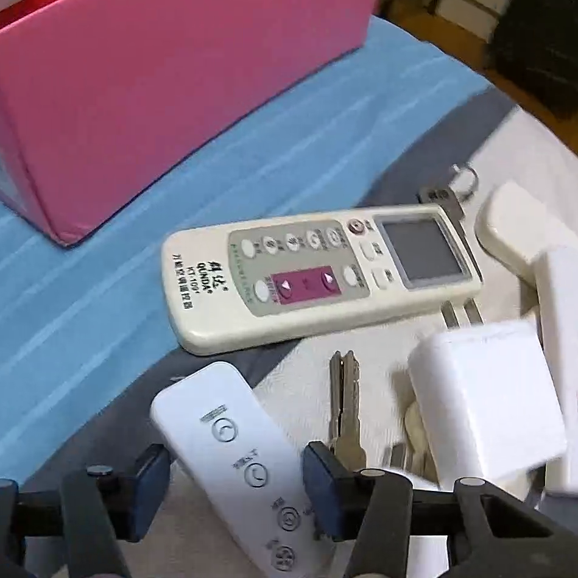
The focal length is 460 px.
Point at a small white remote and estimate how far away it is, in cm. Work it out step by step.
Position in the image: (228, 443)
Edge pixels: (212, 503), (292, 445)
Size in the image = sqrt((292 - 212)^2 + (503 - 445)^2) = 99 px
Actual size: about 3.4 cm
Distance from the camera = focal length * actual size / size in the image = 460 * 3.4 / 99 = 15.8 cm
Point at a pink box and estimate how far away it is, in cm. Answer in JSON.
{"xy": [68, 108], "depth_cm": 13.2}
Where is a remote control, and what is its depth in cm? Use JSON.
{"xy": [265, 281], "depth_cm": 17.2}
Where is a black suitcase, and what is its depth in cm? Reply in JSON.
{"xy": [552, 30], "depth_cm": 78.8}
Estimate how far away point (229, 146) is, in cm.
21.9
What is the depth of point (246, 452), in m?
0.15
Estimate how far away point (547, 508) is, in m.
0.16
